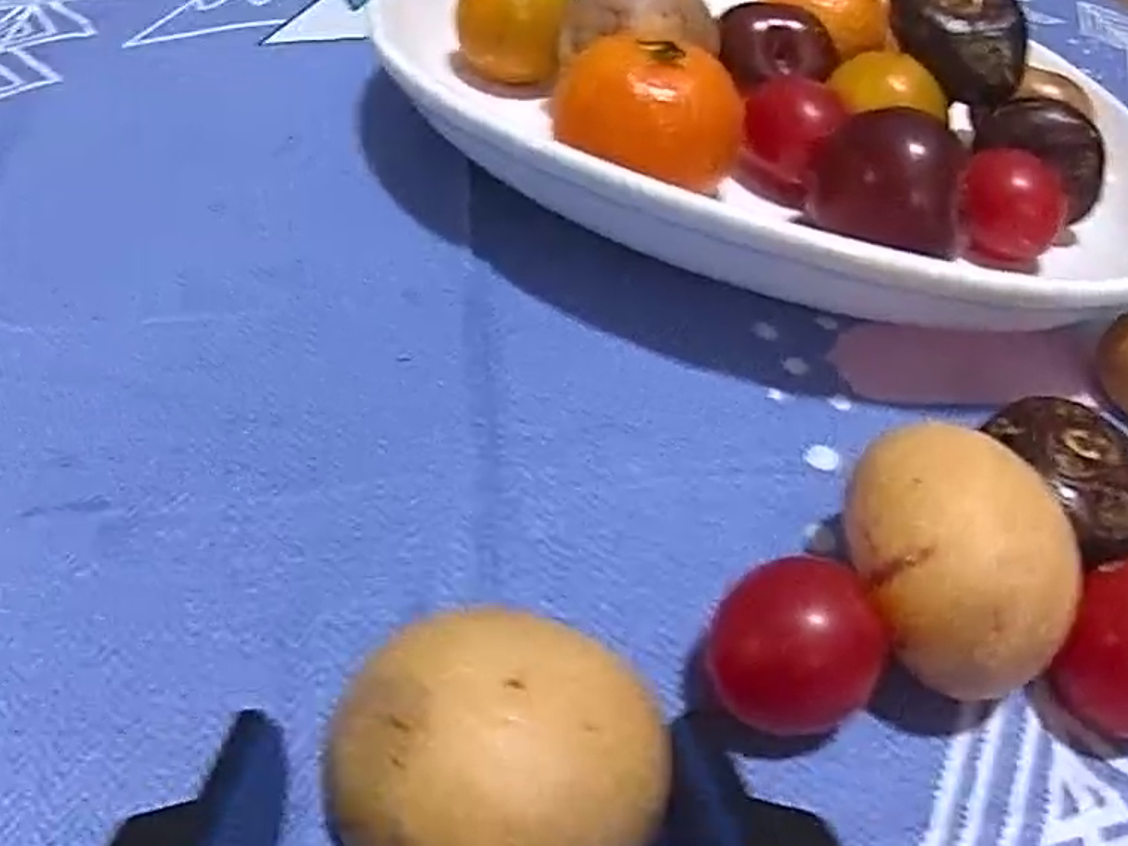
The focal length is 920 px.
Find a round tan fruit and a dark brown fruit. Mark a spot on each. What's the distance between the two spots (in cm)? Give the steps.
Round tan fruit: at (499, 765), depth: about 9.9 cm
Dark brown fruit: at (1076, 459), depth: about 14.5 cm
Offset across the image: about 11.8 cm
Depth offset = 14.5 - 9.9 = 4.6 cm
Straight-line distance = sqrt(offset across the image^2 + depth offset^2) = sqrt(11.8^2 + 4.6^2) = 12.7 cm
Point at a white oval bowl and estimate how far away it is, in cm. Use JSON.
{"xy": [782, 260], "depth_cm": 16.1}
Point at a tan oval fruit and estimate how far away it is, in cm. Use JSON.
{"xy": [963, 555], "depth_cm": 11.4}
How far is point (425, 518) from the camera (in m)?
0.159
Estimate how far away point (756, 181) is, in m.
0.223
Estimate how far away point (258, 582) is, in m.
0.150
